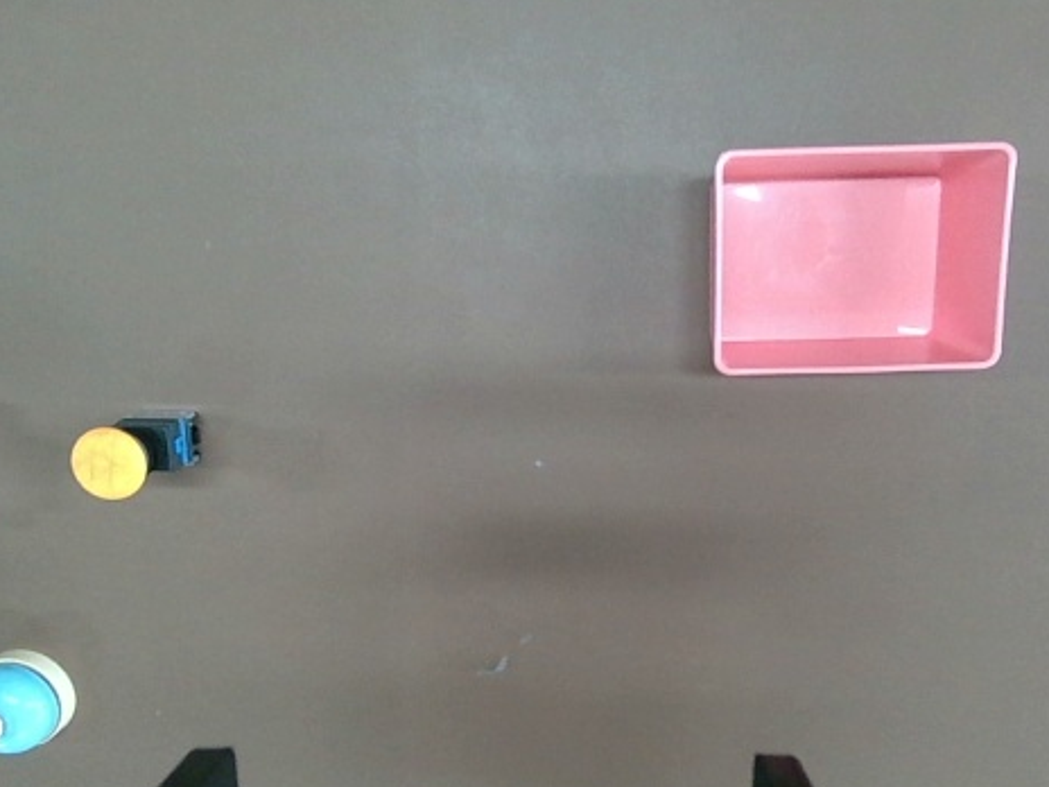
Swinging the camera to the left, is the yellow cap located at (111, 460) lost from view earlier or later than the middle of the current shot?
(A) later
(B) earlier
(A) later
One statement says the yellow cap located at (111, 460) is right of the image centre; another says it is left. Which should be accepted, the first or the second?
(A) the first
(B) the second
(B) the second
